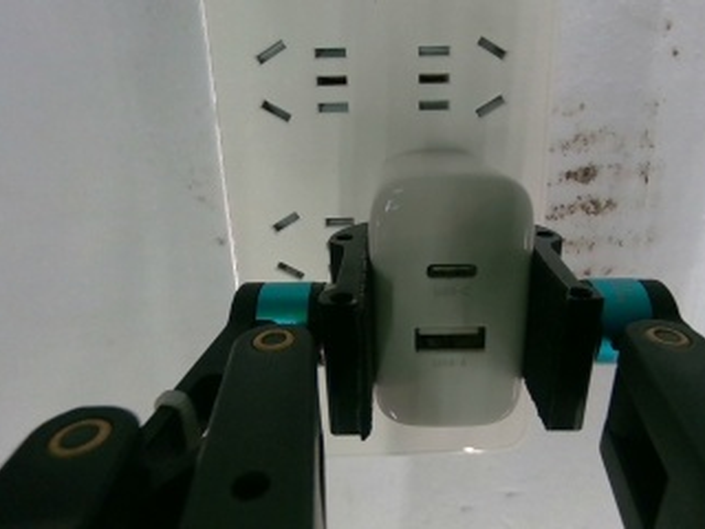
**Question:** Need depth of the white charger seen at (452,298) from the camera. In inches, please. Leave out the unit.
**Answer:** 3.7

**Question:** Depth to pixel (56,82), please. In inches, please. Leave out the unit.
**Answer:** 5.9

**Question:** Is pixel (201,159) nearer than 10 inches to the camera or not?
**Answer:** Yes

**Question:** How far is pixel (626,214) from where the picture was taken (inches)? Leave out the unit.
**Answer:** 6.0

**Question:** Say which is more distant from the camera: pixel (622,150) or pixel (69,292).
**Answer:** pixel (69,292)

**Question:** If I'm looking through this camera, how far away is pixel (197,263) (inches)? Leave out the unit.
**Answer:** 6.5

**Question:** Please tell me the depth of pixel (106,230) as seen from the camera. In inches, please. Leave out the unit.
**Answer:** 6.4

